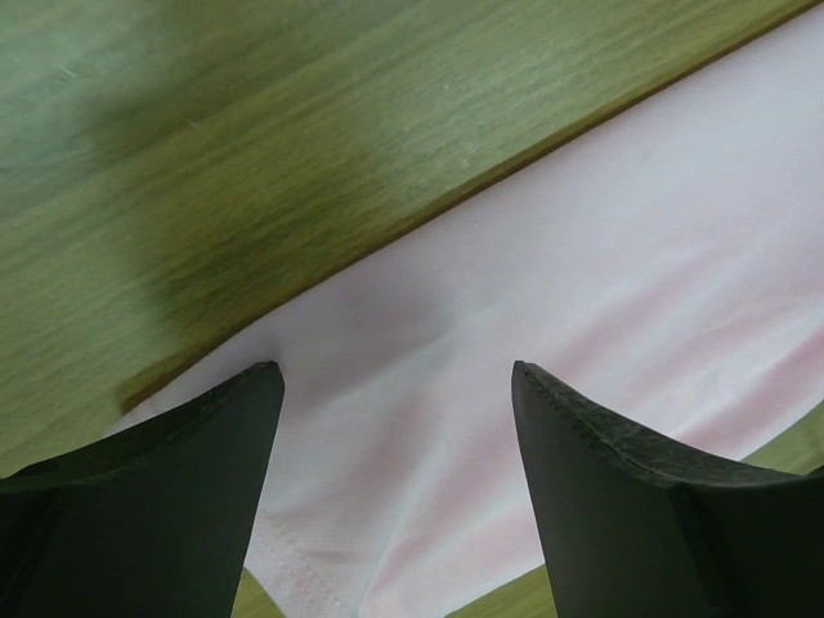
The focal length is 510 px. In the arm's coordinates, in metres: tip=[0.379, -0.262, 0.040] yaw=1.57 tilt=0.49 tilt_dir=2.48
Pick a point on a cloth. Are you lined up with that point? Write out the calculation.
Cloth: at (645, 264)
Going straight down, the gripper lands at: (381, 342)
Gap right in the picture ~ 0.100 m
Gap up in the picture ~ 0.014 m
Picture right, in the arm's axes = (cos(yaw), sin(yaw)) = (cos(1.57), sin(1.57)) = (0.001, 1.000)
Picture up, in the arm's axes = (-sin(yaw), cos(yaw)) = (-1.000, 0.001)
Move = gap right * picture right + gap up * picture up = 0.100 * (0.001, 1.000) + 0.014 * (-1.000, 0.001) = (-0.014, 0.100) m
Goal = tip + move = (0.379, -0.262) + (-0.014, 0.100) = (0.365, -0.162) m
Distance to move = sqrt((-0.014)**2 + 0.100**2) = 0.101 m
Lined up (within 0.02 m)? 0.101 >= 0.02, so no
